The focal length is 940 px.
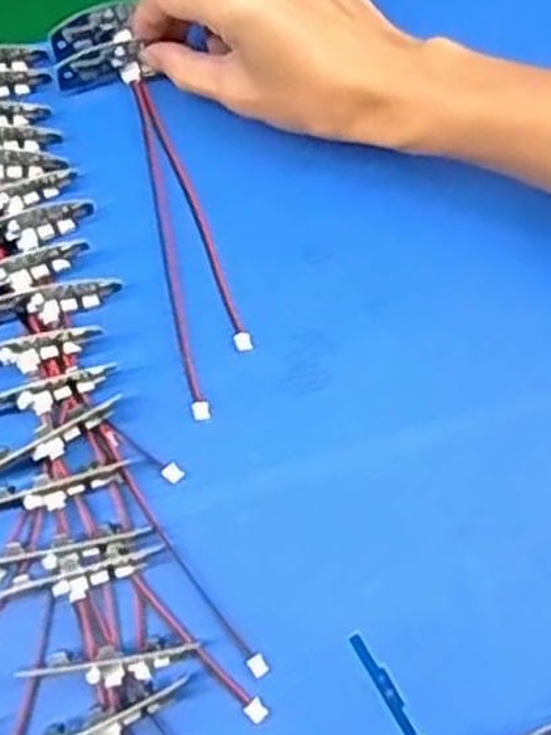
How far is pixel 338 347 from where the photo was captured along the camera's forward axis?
1.352 ft

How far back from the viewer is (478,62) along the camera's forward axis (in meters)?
0.370

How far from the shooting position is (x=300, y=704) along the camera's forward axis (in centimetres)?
36.8

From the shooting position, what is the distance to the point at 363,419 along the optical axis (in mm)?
405

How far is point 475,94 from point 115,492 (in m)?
0.215

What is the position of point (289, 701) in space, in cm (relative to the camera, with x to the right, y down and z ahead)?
(0.7, 12.4, 36.9)

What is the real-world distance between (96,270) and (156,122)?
79 millimetres

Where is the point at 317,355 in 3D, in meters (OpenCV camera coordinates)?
(0.019, -0.006, 0.412)

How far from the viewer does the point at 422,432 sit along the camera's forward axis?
0.403 m

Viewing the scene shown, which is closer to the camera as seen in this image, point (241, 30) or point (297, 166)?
point (241, 30)

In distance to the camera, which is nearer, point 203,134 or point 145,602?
point 145,602

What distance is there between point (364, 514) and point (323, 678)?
0.209 ft

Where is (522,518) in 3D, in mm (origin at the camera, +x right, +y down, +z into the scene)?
(102, 62, 388)

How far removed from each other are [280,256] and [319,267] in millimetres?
18

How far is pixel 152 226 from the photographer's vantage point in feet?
1.410

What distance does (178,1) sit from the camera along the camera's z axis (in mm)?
386

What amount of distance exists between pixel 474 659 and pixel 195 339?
17.2 centimetres

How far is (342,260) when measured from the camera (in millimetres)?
419

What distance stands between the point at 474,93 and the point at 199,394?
169mm

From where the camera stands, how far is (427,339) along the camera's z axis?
0.409 m
